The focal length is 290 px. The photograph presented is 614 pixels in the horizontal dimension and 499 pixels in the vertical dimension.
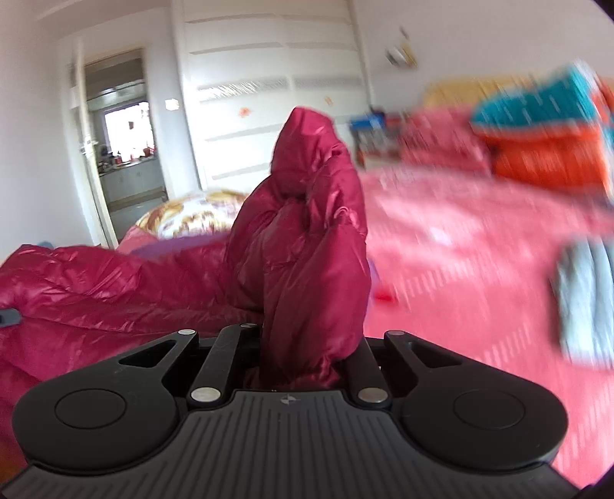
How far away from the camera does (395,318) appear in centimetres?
35.8

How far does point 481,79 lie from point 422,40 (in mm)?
616

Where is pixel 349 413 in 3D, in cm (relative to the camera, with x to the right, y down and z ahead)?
(1.1, 3.4, 5.4)

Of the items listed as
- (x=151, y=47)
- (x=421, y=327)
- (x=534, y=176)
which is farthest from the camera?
(x=151, y=47)

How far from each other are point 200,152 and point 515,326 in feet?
7.933

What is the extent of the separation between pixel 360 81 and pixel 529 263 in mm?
2592

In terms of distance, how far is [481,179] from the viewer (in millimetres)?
1101

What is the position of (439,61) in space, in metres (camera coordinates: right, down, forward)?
(0.972, -1.328, 1.523)

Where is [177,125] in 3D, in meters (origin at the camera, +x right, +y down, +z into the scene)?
(-1.072, -1.117, 2.223)

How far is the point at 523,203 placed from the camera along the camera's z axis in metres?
0.738

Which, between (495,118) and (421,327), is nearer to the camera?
(421,327)

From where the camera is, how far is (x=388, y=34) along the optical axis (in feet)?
5.937

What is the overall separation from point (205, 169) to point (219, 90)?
27.44 inches

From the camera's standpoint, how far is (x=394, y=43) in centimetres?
181.3

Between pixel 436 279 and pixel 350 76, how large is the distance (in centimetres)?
258.8

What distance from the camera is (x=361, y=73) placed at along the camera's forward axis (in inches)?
93.14

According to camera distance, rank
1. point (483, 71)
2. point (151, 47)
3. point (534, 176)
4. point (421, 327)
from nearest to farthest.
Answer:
point (421, 327) < point (534, 176) < point (483, 71) < point (151, 47)

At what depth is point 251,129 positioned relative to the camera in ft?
7.513

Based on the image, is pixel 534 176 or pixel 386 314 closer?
pixel 386 314

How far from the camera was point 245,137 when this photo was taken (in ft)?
7.543

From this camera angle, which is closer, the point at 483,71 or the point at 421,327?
the point at 421,327

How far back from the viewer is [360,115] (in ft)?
8.286

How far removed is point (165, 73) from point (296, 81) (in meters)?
1.194
